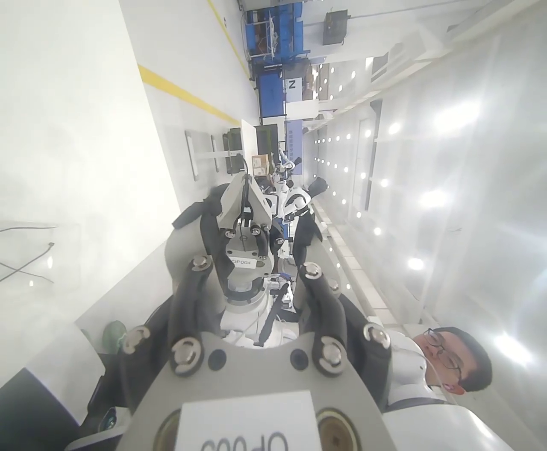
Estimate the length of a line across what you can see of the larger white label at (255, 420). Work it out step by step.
Physical size: about 3.4 cm
Edge pixels: (178, 420), (316, 420)
Size in the image = 316 - 178 = 138 px
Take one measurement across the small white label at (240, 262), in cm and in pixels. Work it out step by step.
Physical size: about 2.7 cm
Edge pixels: (231, 261), (256, 265)
Size in the image = sqrt((256 - 231)^2 + (265 - 261)^2) = 25 px
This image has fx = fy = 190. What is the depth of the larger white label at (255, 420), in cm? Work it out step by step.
Distance from the camera = focal length * physical size / size in the image = 190 * 3.4 / 138 = 4.7 cm
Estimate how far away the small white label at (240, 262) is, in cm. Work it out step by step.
Distance from the camera = focal length * physical size / size in the image = 190 * 2.7 / 25 = 20.5 cm
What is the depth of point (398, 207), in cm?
486.0
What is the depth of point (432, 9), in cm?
390.8
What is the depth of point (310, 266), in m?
0.090
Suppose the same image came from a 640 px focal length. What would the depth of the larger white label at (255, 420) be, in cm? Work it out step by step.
Distance from the camera = focal length * physical size / size in the image = 640 * 3.4 / 138 = 15.8 cm
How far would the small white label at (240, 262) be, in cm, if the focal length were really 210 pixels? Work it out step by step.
Distance from the camera = focal length * physical size / size in the image = 210 * 2.7 / 25 = 22.7 cm
